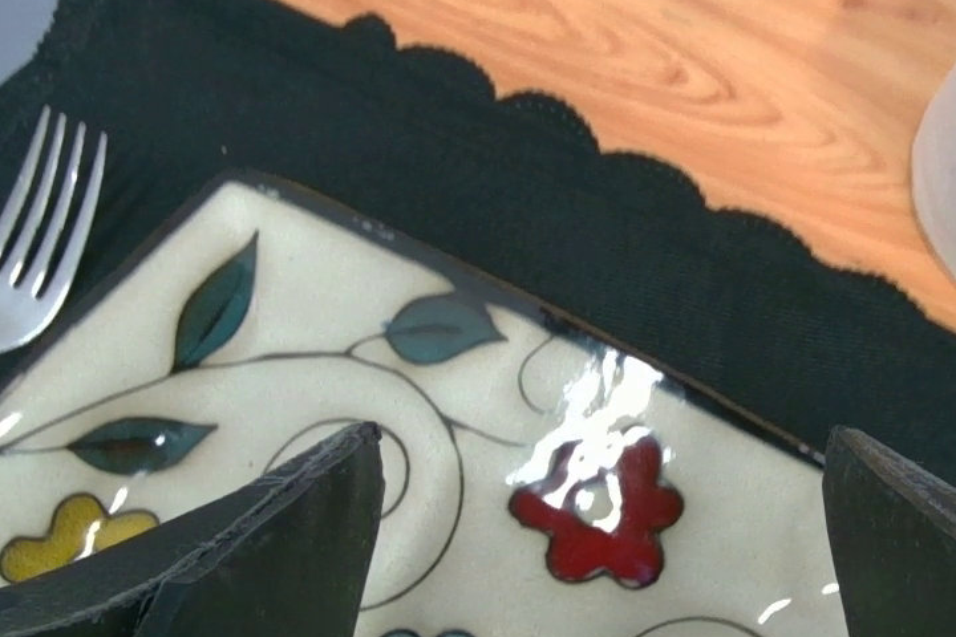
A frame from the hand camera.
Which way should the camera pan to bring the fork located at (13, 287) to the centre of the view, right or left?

Left.

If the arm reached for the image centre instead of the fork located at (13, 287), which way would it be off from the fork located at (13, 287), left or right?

Right.

